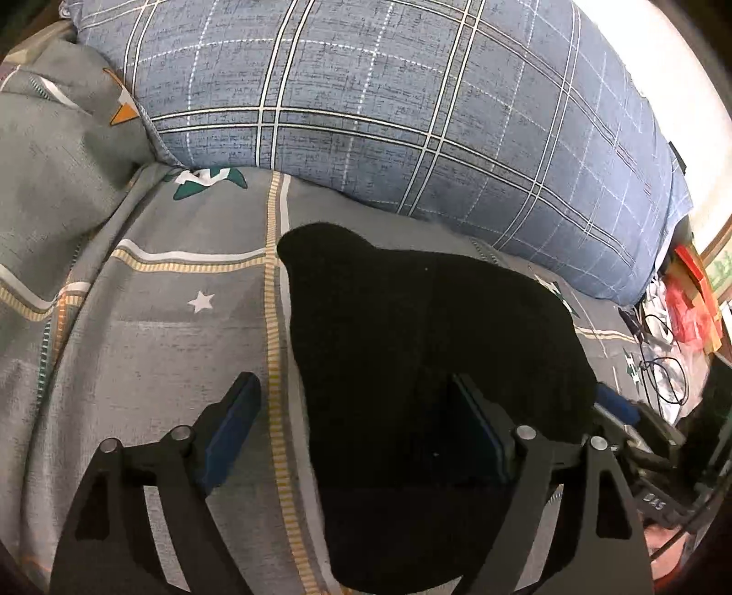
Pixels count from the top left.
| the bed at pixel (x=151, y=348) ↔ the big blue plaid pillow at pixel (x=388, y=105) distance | 0.25 metres |
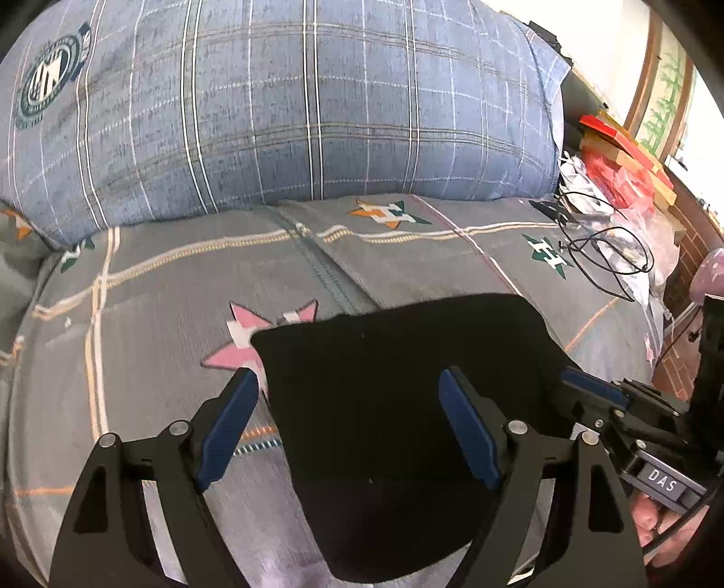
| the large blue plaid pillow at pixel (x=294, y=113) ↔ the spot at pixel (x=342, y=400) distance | 0.32 metres |
